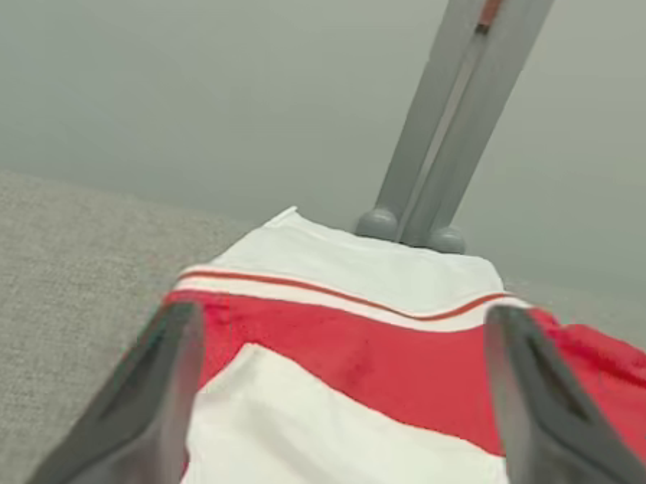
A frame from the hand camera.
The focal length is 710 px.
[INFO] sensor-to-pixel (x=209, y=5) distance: 573 millimetres
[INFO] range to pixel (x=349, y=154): 650 millimetres
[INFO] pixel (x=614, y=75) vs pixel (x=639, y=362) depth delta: 310 millimetres
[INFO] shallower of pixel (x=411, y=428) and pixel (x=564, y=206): Pixel (x=411, y=428)
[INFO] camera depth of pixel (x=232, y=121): 625 millimetres
